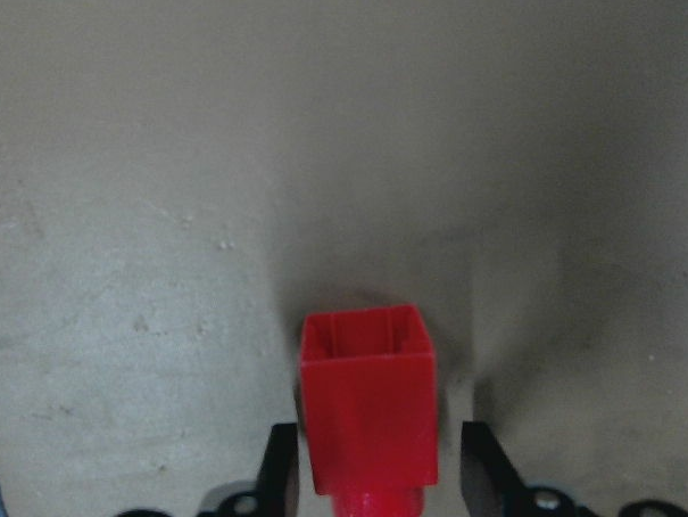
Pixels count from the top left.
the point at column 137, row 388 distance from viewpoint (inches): 6
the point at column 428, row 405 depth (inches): 5
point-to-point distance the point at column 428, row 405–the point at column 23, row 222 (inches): 5
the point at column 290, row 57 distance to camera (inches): 5
